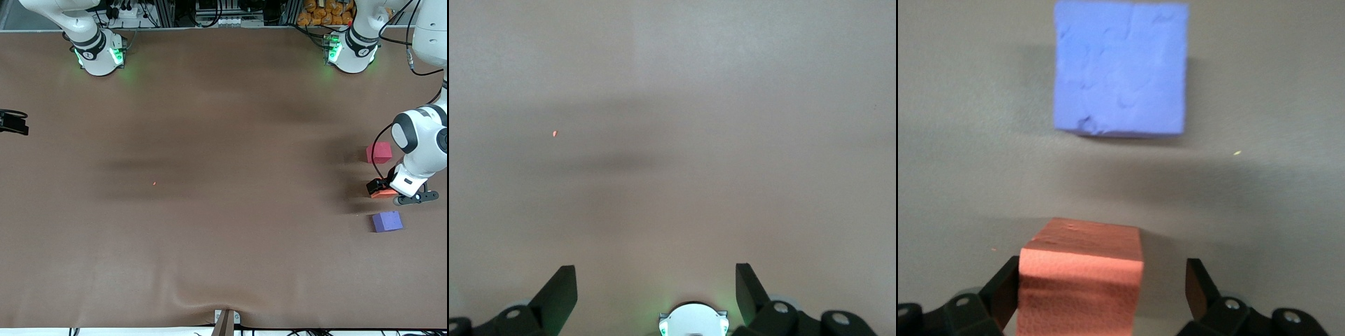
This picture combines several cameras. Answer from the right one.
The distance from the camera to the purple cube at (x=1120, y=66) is 5 in.
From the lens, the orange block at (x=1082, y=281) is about 5 in away.
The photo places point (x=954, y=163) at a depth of 7 in.
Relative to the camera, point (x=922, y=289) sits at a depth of 8 in.
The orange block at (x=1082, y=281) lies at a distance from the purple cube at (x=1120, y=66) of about 4 in.
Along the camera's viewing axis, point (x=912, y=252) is 8 in out.
